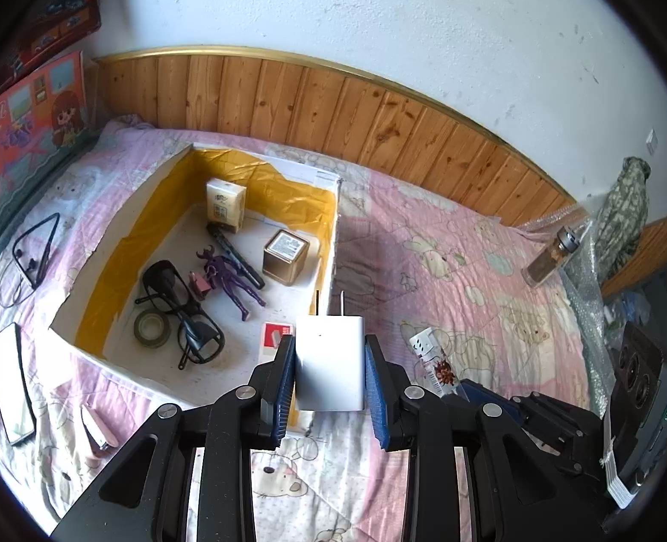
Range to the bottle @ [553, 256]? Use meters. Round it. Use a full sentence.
The distance from the camera to the bottle @ [553, 256] is 0.50 meters.
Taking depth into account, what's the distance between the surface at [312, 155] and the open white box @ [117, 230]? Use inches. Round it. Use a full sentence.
Measured point to point, the surface at [312, 155] and the open white box @ [117, 230] are 18 inches apart.
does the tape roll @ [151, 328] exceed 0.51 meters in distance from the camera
No.
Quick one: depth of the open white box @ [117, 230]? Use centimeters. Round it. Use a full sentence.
The depth of the open white box @ [117, 230] is 20 centimeters.
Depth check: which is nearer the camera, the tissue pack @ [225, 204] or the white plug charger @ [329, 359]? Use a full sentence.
Between the tissue pack @ [225, 204] and the white plug charger @ [329, 359], the lens is nearest to the white plug charger.
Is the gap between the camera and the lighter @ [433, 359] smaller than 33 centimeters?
Yes.
